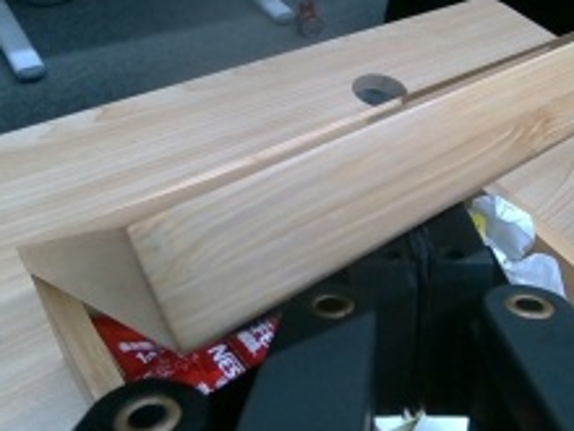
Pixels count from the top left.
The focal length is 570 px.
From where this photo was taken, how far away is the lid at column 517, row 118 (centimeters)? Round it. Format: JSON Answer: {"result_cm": 8}
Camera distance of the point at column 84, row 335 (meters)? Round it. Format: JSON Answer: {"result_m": 0.23}
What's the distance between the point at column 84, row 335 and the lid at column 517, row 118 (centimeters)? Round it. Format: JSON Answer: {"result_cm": 20}
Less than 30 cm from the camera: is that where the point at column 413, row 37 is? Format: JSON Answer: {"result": false}
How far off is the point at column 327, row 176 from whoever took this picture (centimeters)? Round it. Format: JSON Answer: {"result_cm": 7}
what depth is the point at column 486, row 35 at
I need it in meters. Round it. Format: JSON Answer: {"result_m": 0.56}
